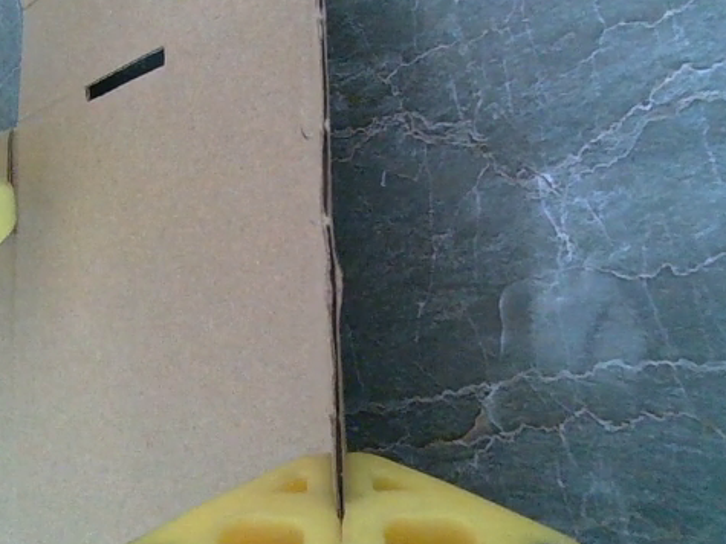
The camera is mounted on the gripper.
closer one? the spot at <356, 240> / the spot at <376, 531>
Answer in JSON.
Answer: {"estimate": "spot at <376, 531>"}
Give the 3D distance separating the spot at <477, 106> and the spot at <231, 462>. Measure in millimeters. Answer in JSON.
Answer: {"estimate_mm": 99}
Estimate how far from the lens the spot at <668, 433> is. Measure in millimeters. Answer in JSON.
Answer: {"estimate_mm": 109}
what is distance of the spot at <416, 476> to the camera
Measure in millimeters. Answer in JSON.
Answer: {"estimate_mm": 82}
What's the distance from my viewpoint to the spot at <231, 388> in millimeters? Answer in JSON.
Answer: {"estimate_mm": 142}
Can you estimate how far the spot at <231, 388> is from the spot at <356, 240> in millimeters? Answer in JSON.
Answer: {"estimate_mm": 46}
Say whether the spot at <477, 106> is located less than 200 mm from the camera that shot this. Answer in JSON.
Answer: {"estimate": true}
